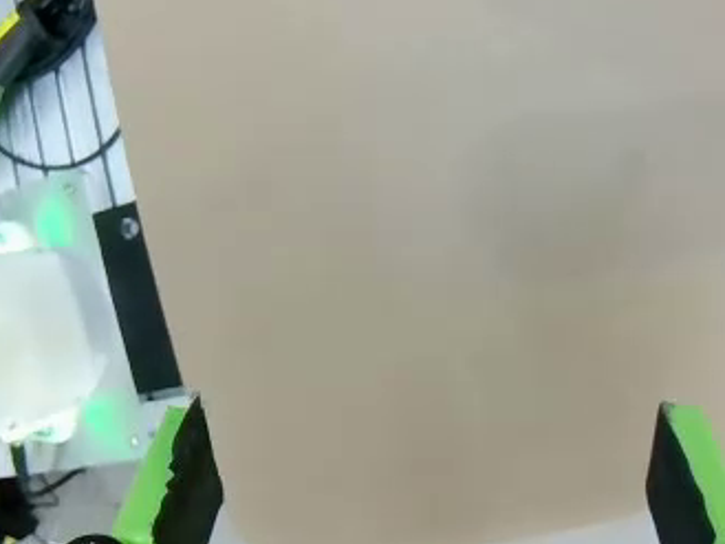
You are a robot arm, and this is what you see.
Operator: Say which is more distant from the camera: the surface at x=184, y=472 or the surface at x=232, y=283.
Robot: surface at x=232, y=283
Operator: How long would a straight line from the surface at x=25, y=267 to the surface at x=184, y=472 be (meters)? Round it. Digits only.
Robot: 0.50
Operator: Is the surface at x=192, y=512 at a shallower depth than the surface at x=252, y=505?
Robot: yes
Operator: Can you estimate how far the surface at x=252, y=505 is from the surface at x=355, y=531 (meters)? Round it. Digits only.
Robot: 0.06
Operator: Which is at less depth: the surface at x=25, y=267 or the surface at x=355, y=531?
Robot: surface at x=355, y=531
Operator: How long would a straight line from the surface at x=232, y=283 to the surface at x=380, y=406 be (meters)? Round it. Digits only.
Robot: 0.11
